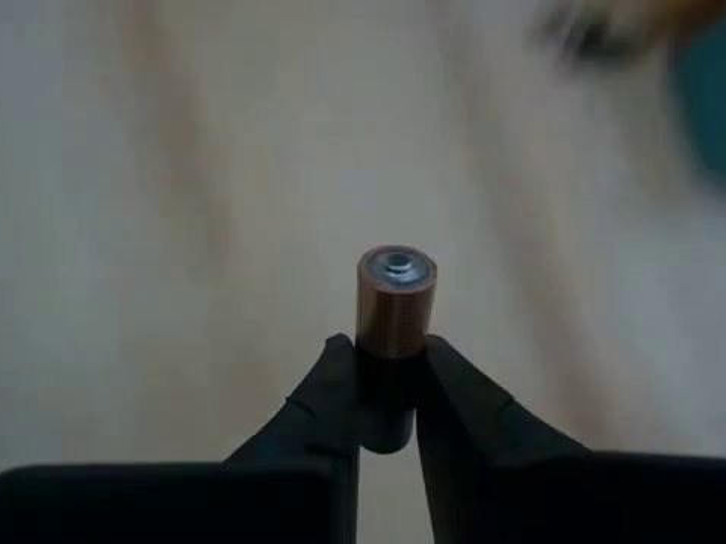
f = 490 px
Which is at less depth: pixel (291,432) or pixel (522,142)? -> pixel (291,432)
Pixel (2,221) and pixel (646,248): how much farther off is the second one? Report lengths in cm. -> approximately 9.9 centimeters
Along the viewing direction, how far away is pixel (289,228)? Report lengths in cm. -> approximately 18.4 centimeters
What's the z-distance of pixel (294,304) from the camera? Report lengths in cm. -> approximately 18.0 centimeters
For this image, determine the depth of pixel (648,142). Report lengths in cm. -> approximately 26.2 centimeters
